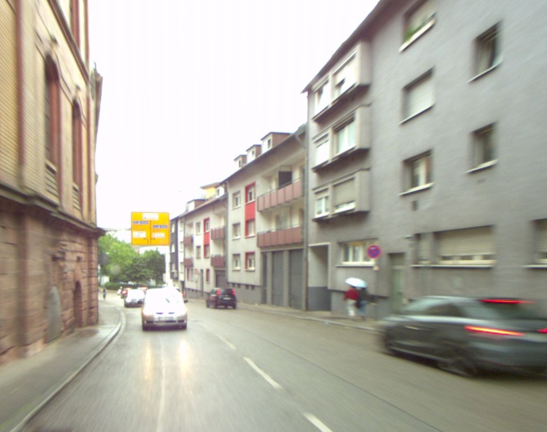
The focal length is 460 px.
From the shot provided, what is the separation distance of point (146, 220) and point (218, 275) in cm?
1167

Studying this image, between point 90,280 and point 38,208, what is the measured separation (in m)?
8.31

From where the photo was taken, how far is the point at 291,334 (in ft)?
49.4

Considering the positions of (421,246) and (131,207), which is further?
(131,207)

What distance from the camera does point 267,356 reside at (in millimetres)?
10513

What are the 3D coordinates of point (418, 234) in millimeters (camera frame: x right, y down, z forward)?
(4969, 825, 18554)

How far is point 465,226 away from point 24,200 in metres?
13.0

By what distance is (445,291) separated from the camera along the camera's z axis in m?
16.6

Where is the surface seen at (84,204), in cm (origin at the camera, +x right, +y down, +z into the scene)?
(-672, -49, 1546)

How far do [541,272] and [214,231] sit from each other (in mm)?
36882

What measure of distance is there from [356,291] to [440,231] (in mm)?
4607

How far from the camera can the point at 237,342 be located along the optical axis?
1297cm

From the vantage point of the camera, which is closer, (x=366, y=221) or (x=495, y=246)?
(x=495, y=246)

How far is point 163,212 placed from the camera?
40.0 metres

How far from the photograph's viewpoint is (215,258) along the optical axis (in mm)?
46653

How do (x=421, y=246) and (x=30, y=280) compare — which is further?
(x=421, y=246)

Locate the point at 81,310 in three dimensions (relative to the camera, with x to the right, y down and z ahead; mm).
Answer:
(-6756, 3201, 14879)

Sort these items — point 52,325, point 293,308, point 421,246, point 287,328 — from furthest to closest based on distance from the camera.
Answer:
point 293,308 → point 421,246 → point 287,328 → point 52,325

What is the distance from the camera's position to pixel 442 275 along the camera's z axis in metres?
16.8

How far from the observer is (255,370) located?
8611 millimetres

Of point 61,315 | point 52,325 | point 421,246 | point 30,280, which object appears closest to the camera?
point 30,280

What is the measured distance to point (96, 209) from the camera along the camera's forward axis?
17244 mm

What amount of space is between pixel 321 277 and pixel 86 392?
73.1 feet
